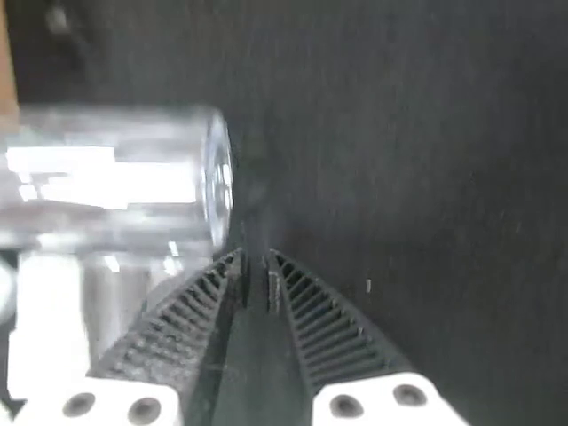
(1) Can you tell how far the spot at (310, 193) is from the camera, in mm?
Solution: Somewhere near 147mm.
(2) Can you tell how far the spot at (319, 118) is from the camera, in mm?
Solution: Somewhere near 147mm.
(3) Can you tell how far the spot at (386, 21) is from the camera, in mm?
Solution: Somewhere near 146mm.
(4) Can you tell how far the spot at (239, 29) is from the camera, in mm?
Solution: Somewhere near 150mm.
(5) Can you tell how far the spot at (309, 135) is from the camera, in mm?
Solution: Somewhere near 147mm.
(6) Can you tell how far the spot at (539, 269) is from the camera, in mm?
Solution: Somewhere near 143mm.
